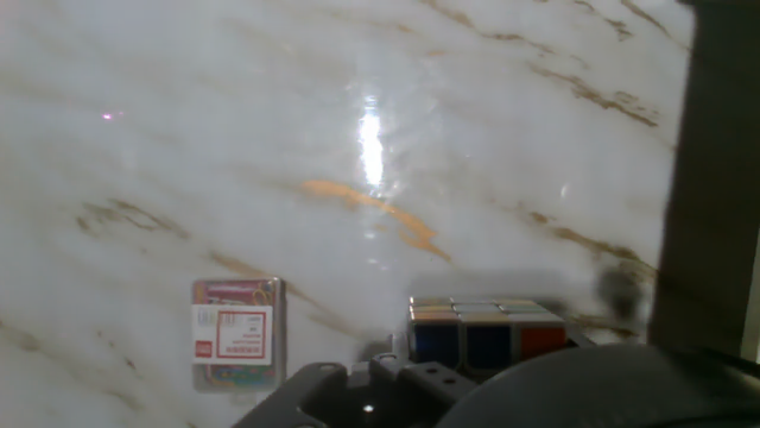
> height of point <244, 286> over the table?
2.0 centimeters
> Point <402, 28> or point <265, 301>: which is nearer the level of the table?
point <402, 28>
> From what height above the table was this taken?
34.8 centimeters
